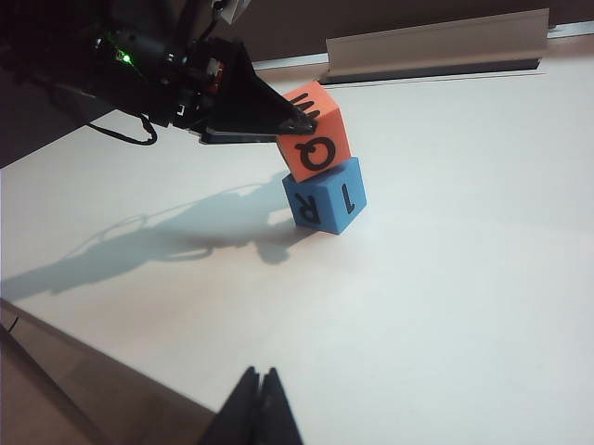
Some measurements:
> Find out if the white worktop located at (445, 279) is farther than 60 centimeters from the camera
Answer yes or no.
No.
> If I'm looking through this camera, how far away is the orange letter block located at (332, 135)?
34.1 centimeters.
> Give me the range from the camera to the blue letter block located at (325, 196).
35.1 centimeters.
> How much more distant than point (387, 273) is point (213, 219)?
13.9 centimeters.
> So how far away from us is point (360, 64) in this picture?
78.5 centimeters.
